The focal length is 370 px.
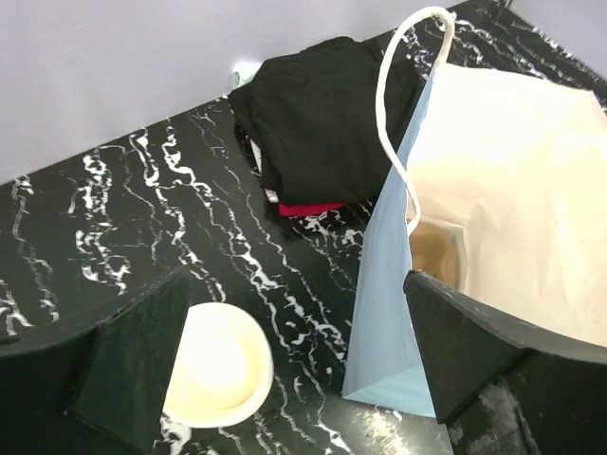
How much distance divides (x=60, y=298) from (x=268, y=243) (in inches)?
10.27

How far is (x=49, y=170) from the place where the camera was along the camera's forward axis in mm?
525

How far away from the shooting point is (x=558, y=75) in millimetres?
656

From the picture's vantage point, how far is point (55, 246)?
473 millimetres

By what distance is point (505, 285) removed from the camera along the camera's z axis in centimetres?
34.4

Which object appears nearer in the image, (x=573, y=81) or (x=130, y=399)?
(x=130, y=399)

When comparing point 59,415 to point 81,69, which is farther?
point 81,69

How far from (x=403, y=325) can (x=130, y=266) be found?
376 millimetres

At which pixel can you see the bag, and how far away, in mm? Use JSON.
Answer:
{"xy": [512, 181], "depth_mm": 334}

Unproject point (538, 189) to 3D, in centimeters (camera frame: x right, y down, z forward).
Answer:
(19.4, -3.5, 30.4)

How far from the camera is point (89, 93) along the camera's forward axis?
47.7 centimetres

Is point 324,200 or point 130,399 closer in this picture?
point 130,399

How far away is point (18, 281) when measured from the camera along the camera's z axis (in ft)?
1.477

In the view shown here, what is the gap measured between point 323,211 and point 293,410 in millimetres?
249

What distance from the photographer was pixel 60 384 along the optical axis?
0.069 metres

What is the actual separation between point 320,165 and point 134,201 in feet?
0.854

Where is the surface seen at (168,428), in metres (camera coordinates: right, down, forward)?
(-0.143, 0.208, 0.385)

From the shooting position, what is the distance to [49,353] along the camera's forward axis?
0.216ft
